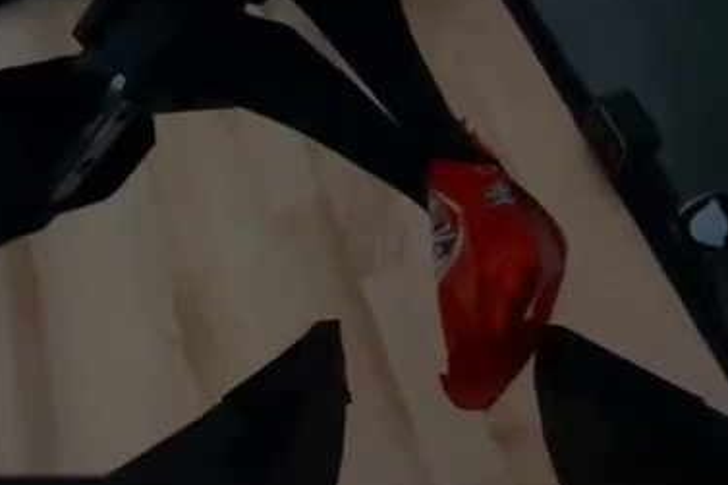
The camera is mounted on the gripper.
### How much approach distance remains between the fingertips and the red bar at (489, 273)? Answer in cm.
approximately 1.2 cm

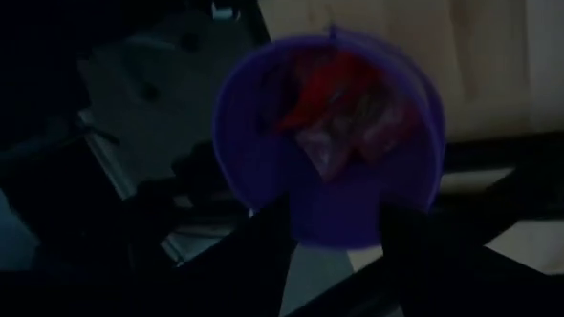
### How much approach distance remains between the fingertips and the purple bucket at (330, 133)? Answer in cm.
approximately 15.5 cm

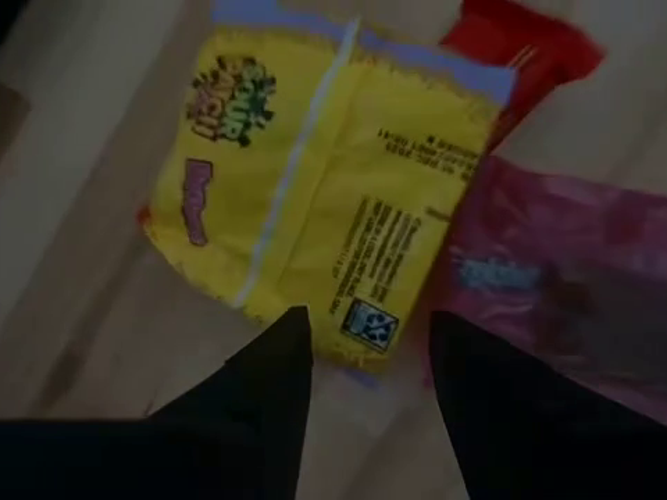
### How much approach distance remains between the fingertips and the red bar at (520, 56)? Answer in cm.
approximately 2.2 cm

